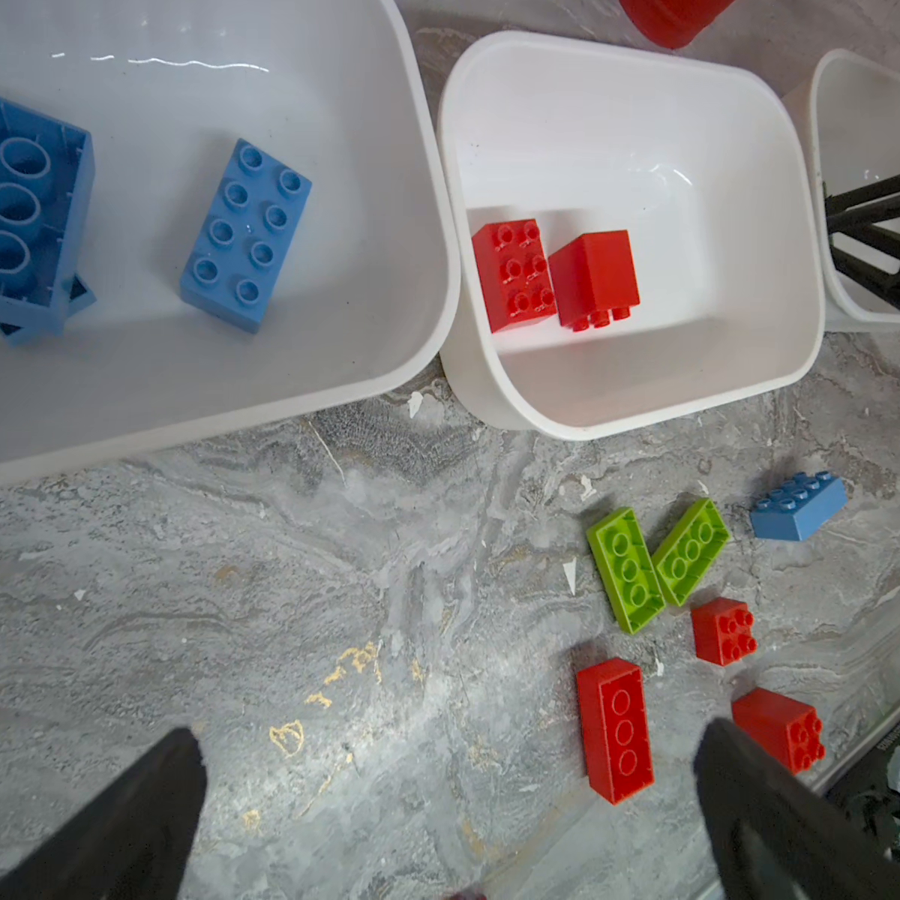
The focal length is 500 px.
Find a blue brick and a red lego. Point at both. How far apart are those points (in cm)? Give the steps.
Blue brick: pixel (245, 235), depth: about 20.1 cm
Red lego: pixel (610, 685), depth: about 27.8 cm
Offset across the image: about 26.3 cm
Depth offset = 27.8 - 20.1 = 7.7 cm
Straight-line distance = sqrt(offset across the image^2 + depth offset^2) = sqrt(26.3^2 + 7.7^2) = 27.4 cm
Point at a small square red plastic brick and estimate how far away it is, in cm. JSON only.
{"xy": [780, 723], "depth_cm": 32.1}
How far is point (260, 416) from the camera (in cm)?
16.1
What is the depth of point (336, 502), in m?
0.23
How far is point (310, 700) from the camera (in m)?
0.23
